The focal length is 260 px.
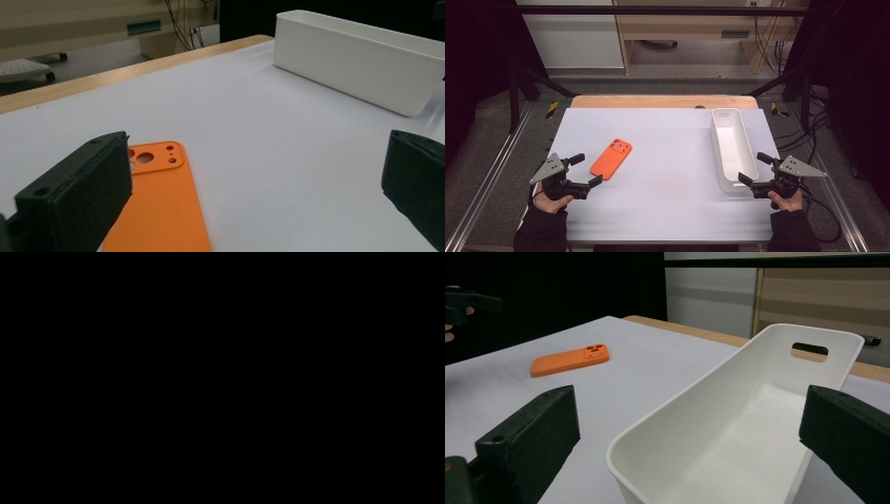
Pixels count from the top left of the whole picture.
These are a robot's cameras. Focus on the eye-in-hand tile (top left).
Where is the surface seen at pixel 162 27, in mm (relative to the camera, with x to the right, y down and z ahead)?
(-354, -581, 1550)

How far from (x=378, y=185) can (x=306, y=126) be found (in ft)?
0.371

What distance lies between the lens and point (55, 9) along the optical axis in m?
1.179

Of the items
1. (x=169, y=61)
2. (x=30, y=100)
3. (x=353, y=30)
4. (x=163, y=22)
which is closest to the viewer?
(x=30, y=100)

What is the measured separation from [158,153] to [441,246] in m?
0.234

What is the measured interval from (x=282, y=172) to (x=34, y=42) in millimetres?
1355

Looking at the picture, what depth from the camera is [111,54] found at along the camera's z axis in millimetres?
2028

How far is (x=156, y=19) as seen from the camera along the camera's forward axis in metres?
1.497

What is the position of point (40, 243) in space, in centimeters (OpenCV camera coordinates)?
(-3.9, 2.5, 5.7)

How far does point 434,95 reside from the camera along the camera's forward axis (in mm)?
450

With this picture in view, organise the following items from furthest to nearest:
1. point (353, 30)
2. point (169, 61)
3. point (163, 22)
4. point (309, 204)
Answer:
point (163, 22)
point (169, 61)
point (353, 30)
point (309, 204)

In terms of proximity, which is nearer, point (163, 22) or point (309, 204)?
point (309, 204)

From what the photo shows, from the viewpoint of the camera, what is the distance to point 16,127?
1.016 ft

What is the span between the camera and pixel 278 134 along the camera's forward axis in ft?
1.076

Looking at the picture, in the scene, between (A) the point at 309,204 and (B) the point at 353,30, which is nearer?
(A) the point at 309,204

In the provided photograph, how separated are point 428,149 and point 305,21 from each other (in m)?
0.509

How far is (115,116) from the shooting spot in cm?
33.9

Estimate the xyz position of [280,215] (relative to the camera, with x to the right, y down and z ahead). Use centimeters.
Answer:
(5.0, 7.8, 22.8)

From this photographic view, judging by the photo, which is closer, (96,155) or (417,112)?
(96,155)

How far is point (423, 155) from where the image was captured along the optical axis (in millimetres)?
65

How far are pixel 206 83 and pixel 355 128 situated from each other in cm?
23.4

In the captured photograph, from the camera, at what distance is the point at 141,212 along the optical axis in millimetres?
210

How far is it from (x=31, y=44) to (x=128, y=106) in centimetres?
114.9
